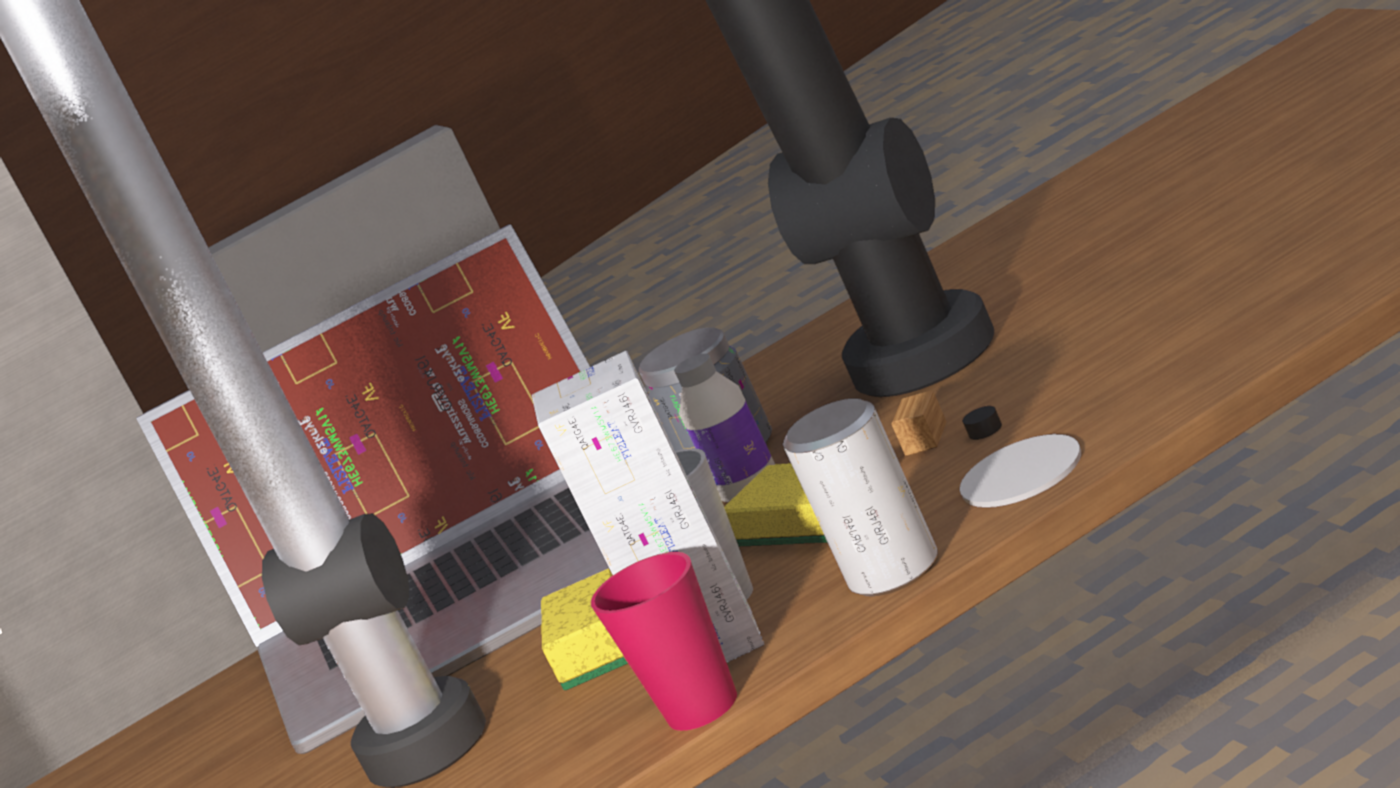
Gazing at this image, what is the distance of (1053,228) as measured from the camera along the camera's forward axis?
2195 mm

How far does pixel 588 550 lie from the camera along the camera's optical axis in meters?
1.943

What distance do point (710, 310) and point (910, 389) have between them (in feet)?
8.159

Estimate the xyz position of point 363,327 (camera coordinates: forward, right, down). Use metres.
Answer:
(2.125, -0.288, -0.057)

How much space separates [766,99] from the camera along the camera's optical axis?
1922mm

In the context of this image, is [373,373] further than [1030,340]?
Yes

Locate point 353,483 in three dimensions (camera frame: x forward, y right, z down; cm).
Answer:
(209.8, -29.3, 7.6)

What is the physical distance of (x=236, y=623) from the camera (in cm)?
377.1

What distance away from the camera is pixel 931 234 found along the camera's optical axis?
4.319 meters

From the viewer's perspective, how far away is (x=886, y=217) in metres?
1.939

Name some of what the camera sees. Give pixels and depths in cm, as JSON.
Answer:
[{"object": "sponge", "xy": [577, 634], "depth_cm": 174.3}, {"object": "bottle", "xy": [721, 425], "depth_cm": 191.5}]

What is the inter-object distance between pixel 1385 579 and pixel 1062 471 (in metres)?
1.046

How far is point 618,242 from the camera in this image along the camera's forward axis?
201.95 inches

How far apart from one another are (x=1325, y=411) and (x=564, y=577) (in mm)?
1449

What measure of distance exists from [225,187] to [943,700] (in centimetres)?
234.5

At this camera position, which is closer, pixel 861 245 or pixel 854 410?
pixel 854 410

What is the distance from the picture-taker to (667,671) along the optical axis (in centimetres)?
159.9
